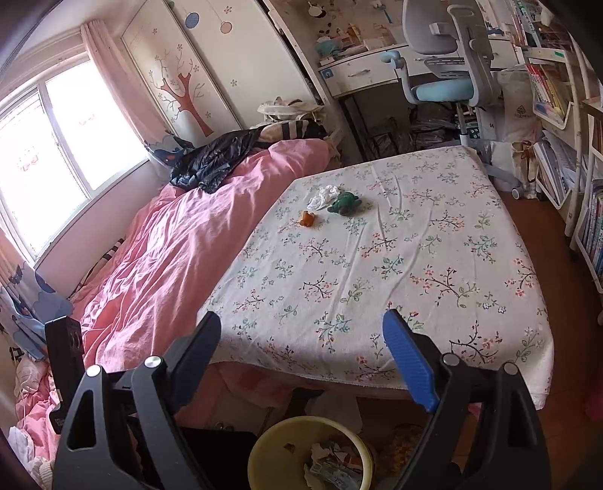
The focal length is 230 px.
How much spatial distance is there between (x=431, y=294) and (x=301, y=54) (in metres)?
1.329

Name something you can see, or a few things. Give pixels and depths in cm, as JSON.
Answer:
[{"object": "black jacket", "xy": [215, 158], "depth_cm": 100.2}, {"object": "green toy", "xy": [345, 204], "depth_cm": 40.8}, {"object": "floral cloth", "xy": [396, 264], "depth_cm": 28.0}, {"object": "white crumpled tissue", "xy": [322, 196], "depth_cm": 49.2}]

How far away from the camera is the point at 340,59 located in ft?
3.079

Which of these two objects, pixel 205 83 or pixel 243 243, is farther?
pixel 205 83

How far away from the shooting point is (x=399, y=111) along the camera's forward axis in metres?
1.407

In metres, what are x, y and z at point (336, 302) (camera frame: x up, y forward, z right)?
(-0.060, 0.278, 0.043)

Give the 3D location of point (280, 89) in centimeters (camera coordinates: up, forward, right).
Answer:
(98.9, 114.8, -12.9)

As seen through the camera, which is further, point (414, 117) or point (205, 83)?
point (414, 117)

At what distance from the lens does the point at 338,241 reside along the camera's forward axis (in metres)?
0.370

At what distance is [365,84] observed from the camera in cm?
100.0

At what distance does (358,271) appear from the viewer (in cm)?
30.1

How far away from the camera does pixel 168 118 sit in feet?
4.841

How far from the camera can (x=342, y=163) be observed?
1.264m

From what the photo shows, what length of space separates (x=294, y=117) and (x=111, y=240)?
139.2cm

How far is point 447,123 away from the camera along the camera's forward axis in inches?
45.46

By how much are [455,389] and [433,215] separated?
316 millimetres

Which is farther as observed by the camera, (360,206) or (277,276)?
(360,206)

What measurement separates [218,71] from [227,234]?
1.383 metres
